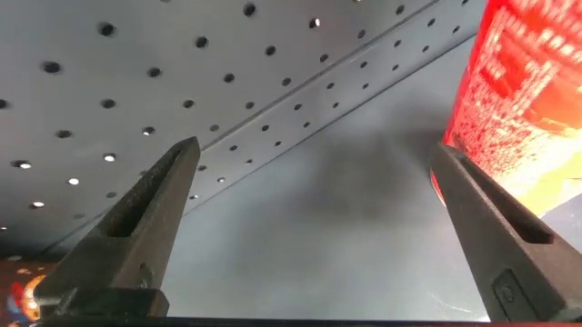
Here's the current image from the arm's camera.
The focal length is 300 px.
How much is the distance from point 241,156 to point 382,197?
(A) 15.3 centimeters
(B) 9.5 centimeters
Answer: B
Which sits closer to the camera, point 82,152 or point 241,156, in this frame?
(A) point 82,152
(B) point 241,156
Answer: A
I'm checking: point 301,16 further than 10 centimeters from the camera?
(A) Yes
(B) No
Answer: A
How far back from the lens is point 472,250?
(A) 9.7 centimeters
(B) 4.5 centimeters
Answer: A
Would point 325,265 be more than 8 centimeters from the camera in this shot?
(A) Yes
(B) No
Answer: A
